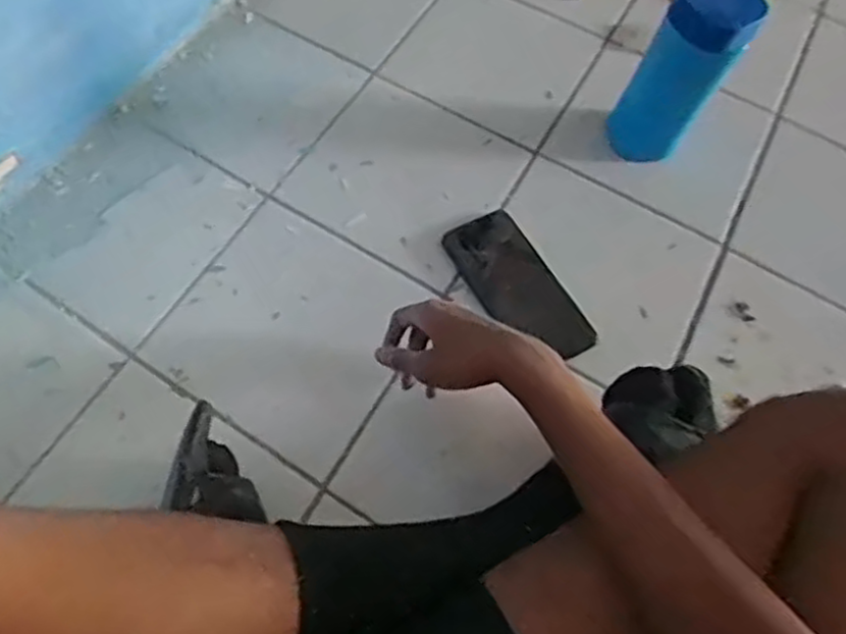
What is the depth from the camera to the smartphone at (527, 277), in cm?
67.1
